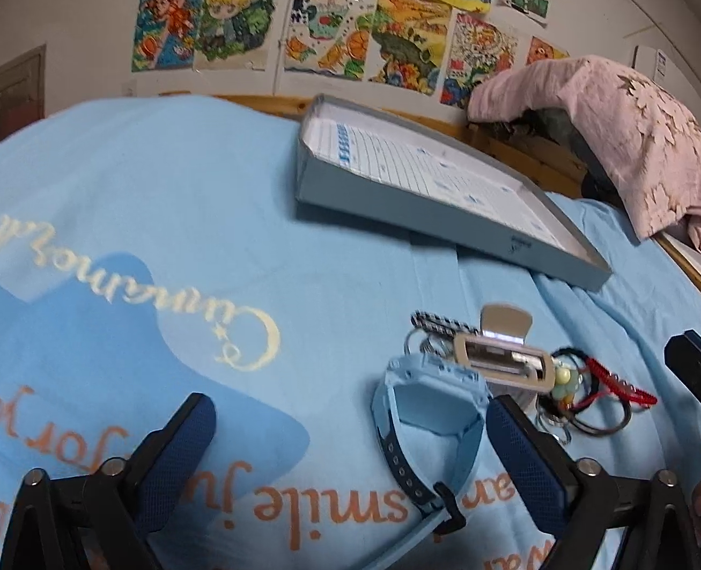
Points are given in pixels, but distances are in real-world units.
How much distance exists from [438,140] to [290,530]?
466 mm

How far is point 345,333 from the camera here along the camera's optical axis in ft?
0.593

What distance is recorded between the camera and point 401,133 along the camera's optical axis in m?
0.415

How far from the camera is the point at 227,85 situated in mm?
895

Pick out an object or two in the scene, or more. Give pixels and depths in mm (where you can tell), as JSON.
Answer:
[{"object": "tray", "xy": [410, 219], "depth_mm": 236}, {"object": "light blue watch", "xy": [431, 413], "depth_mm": 139}, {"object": "beige hair clip", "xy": [503, 359], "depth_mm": 158}, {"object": "red cord bracelet", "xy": [619, 386]}]

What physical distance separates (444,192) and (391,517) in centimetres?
29.8

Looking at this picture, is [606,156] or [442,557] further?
[606,156]

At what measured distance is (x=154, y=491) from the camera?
0.059m

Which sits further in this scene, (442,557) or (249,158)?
(249,158)

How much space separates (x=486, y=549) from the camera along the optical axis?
0.092 metres

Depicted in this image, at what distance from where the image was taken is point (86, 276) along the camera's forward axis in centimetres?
13.2

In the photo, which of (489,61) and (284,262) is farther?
(489,61)

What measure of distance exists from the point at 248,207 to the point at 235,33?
3.247 feet

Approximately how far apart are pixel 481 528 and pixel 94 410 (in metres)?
0.163

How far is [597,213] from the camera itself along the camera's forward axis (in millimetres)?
425

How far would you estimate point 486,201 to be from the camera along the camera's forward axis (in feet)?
1.173

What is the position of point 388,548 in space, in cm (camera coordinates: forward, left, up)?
(9.3, -1.4, -9.7)

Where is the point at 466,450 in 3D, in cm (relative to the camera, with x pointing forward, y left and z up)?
(12.9, -5.3, -7.4)
